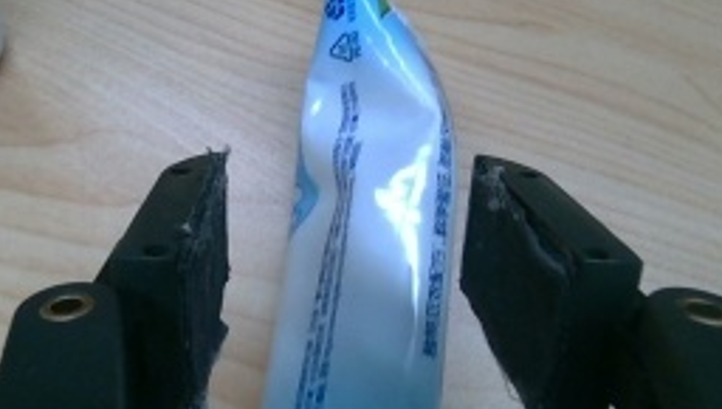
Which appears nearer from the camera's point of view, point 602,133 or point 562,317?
point 562,317

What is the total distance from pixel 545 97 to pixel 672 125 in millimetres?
39

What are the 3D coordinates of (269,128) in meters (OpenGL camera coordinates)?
(-0.028, 0.023, -0.181)

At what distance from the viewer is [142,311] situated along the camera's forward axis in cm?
7.3

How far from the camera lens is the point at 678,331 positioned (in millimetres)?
69

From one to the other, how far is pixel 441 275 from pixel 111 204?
9.5 centimetres

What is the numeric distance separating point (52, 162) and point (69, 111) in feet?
0.057

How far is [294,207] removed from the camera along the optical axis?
15.6 centimetres

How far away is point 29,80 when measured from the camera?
0.179 metres

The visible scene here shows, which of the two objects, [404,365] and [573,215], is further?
[404,365]

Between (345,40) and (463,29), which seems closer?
(345,40)

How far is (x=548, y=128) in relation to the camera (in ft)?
0.629

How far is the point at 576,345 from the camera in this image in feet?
0.258

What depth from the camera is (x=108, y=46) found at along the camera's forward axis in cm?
18.7

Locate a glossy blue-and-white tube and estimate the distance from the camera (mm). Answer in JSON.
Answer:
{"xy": [362, 269], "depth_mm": 127}

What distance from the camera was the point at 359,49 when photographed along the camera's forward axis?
0.480 feet

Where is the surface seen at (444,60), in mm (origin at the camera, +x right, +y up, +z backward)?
(26, 46, -198)

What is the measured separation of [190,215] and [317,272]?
5.8 centimetres
